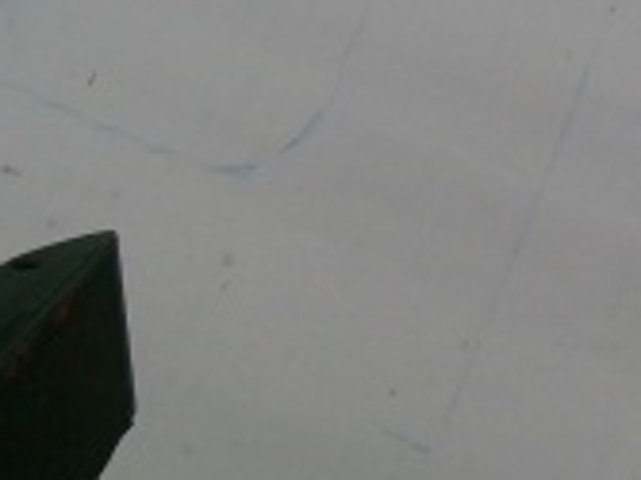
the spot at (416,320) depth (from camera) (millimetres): 249
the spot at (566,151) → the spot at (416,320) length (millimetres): 69
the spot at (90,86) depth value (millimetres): 281
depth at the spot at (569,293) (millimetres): 242
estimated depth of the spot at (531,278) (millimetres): 245
